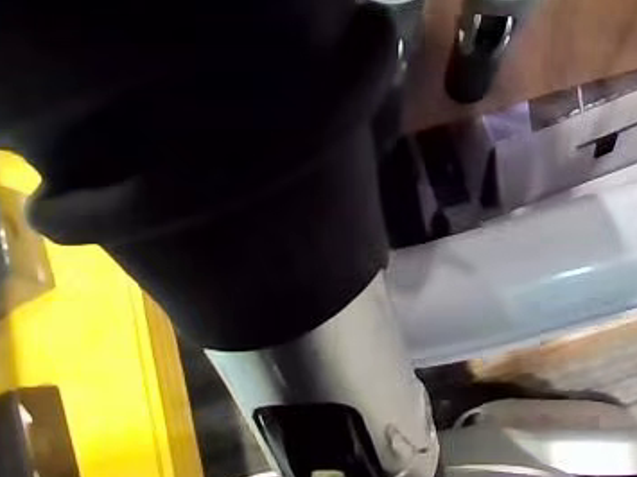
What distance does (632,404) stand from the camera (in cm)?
54.2

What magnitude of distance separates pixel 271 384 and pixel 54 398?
1.437ft

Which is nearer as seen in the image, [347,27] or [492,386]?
[347,27]

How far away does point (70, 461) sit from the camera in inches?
16.88

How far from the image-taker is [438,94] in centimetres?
16.8

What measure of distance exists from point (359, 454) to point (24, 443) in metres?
0.412

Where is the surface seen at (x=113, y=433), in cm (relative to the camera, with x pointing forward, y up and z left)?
(43.9, -15.8, 16.6)

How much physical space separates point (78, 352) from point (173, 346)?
8.2 cm

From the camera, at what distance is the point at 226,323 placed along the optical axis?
0.221 ft

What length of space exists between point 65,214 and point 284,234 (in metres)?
0.023

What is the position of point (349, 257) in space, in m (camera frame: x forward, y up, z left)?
(0.068, -0.002, -0.004)

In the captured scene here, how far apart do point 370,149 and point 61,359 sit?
0.479 metres

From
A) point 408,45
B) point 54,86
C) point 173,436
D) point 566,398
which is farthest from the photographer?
point 566,398

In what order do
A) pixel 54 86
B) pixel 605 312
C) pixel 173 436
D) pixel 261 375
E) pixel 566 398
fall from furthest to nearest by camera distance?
pixel 566 398
pixel 173 436
pixel 605 312
pixel 261 375
pixel 54 86

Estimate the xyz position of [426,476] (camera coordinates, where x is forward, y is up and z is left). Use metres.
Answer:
(0.098, -0.042, -0.019)

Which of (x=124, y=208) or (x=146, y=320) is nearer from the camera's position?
(x=124, y=208)

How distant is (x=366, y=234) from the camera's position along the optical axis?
0.226ft

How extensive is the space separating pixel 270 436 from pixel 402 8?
10.4cm

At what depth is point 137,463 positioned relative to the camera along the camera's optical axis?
428 millimetres

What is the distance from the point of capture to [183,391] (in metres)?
0.459

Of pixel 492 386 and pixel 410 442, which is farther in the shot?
pixel 492 386

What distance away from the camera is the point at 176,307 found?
0.066 m

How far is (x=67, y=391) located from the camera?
45.9cm
